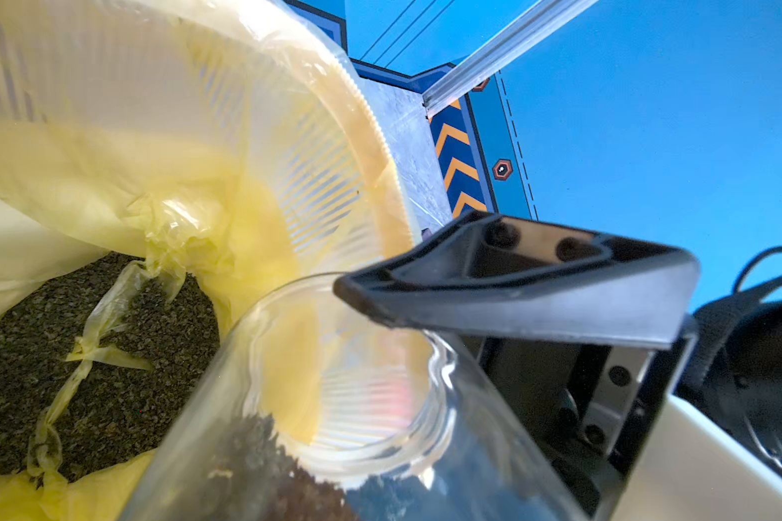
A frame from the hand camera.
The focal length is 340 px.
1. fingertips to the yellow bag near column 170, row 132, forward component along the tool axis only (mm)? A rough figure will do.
139 mm
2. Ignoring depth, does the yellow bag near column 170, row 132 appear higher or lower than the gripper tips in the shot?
Higher
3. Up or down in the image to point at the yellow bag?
Up
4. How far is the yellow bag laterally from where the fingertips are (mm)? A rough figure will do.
Left 97 mm
